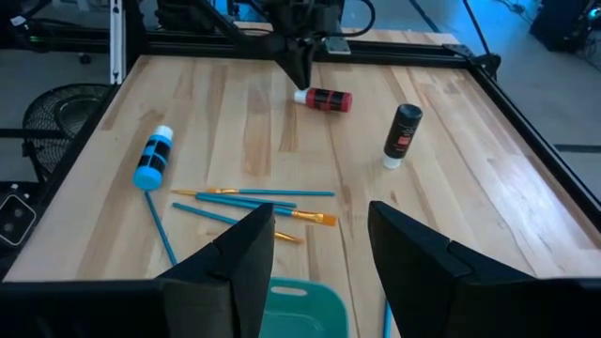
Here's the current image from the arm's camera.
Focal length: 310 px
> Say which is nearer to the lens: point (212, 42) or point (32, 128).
point (212, 42)
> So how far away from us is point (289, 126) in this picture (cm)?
51.3 centimeters
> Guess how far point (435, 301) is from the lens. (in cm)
6.5 centimeters
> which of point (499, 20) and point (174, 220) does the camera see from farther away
point (499, 20)
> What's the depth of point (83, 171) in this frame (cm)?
41.3 centimeters
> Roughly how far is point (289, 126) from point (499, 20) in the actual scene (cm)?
377.8 centimeters
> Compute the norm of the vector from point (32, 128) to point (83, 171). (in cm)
90.6 centimeters
